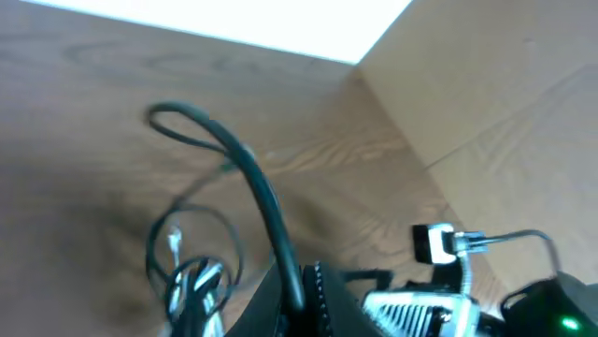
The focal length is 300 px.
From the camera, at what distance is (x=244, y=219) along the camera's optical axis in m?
0.451

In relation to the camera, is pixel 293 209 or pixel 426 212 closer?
pixel 293 209

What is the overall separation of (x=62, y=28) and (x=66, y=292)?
38.4 cm

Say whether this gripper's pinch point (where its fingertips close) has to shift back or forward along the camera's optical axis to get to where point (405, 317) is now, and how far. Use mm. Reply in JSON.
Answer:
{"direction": "forward", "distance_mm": 144}

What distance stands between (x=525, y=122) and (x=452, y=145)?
0.172m

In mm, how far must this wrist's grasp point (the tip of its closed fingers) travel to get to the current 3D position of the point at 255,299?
29

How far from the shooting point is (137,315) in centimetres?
31.4

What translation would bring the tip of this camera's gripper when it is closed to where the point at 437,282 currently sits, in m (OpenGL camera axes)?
(0.142, -0.083, -0.217)

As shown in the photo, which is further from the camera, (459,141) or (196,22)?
(459,141)

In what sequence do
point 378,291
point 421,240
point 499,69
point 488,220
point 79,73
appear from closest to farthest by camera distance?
1. point 378,291
2. point 421,240
3. point 79,73
4. point 499,69
5. point 488,220

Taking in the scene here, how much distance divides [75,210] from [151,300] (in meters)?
0.131

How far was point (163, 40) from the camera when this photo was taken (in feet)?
1.813

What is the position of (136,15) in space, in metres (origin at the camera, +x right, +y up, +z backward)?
(-0.292, 0.272, -0.532)

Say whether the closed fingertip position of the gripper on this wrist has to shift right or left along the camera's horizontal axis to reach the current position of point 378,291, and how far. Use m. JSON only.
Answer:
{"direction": "right", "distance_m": 0.064}

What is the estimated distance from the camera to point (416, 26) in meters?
0.859

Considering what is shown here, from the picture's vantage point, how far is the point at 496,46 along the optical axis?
73.0cm

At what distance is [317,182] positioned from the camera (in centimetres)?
59.0

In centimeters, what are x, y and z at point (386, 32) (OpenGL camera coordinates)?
(25.9, 42.0, -92.5)

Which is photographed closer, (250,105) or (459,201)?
(250,105)

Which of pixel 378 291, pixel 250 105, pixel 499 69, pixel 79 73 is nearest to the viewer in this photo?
pixel 378 291

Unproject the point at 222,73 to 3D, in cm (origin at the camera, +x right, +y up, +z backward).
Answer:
(-15.7, 19.1, -60.2)

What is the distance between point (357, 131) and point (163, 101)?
47.6 cm

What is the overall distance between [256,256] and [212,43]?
0.456 metres

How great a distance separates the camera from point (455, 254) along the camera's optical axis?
29.7 cm

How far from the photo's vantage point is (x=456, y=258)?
29.8 centimetres

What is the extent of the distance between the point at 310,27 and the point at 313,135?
303mm

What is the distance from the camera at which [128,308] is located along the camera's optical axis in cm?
31.2
